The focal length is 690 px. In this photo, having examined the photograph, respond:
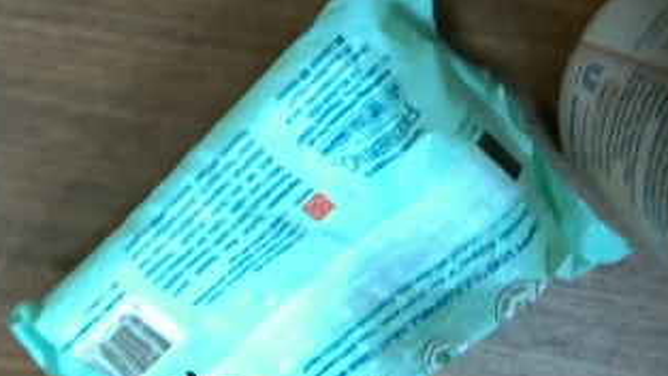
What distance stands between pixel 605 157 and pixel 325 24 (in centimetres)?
6.1

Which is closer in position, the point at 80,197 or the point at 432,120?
the point at 432,120

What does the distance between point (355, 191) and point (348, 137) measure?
1.1 centimetres

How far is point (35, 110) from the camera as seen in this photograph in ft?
0.50

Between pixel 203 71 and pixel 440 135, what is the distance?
54 mm

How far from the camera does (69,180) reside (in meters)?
0.16

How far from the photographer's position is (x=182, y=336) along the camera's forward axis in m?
0.15

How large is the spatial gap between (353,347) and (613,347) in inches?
3.52

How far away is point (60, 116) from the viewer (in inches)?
6.02

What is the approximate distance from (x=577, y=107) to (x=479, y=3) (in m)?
0.03

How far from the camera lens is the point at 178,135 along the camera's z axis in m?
0.16

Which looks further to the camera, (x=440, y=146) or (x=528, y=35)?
(x=528, y=35)

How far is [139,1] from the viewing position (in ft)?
0.47

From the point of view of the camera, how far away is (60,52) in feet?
0.48

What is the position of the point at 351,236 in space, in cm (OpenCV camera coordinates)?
(0.3, 1.0, 14.9)

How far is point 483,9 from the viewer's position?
0.16 meters

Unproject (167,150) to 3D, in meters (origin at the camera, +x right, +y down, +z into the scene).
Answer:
(-0.040, -0.009, 0.162)

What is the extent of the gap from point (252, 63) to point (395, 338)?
0.227ft

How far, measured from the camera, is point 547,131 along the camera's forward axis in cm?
17.5

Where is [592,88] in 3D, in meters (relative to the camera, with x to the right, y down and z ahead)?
(0.051, -0.020, 0.151)
